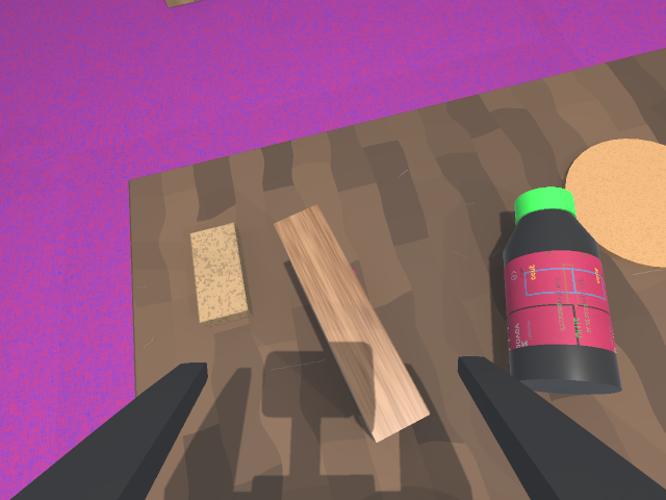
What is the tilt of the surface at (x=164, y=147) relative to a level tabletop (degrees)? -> 0
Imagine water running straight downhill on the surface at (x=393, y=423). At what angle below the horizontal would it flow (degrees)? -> 0
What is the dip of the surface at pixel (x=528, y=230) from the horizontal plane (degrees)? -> 52
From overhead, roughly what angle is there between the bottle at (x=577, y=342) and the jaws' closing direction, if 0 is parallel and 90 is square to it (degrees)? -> 82
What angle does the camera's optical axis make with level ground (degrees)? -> 65
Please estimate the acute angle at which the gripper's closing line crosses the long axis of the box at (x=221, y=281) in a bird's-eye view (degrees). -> 77
